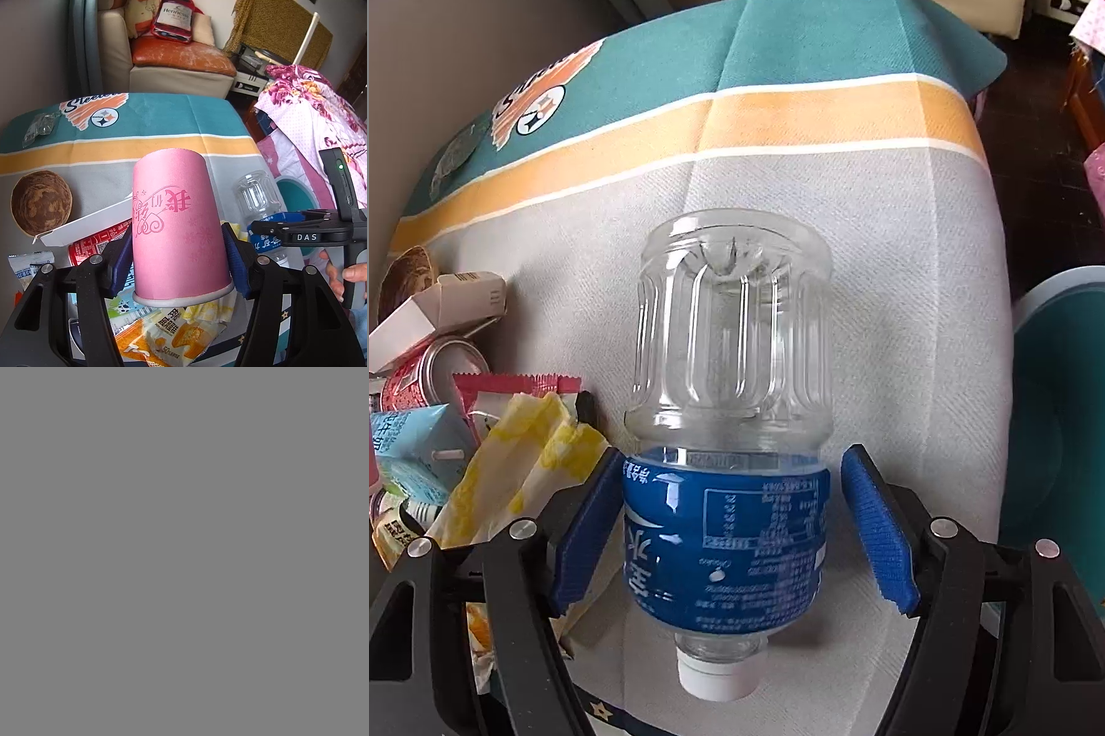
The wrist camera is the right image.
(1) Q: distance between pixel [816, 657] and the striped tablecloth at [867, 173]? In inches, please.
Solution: 8.1 inches.
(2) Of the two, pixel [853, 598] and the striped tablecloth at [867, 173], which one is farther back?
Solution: The striped tablecloth at [867, 173].
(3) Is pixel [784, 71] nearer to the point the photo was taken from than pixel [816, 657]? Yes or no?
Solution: No.
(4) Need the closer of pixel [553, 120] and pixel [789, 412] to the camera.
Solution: Pixel [789, 412].
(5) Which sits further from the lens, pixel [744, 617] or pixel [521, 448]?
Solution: Pixel [521, 448].
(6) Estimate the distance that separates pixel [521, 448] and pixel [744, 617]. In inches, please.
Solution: 4.2 inches.
